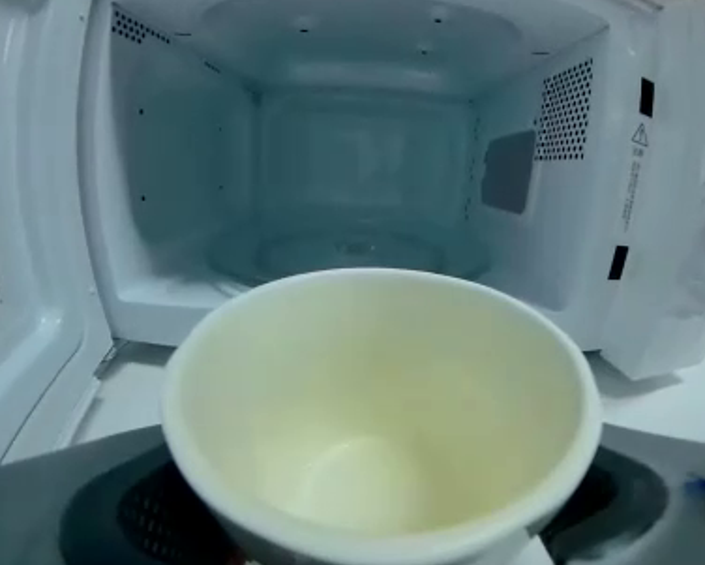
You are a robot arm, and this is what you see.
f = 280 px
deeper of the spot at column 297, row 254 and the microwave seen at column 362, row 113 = the microwave seen at column 362, row 113
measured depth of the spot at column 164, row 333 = 16.4 cm
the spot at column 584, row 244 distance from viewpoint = 13.0 cm
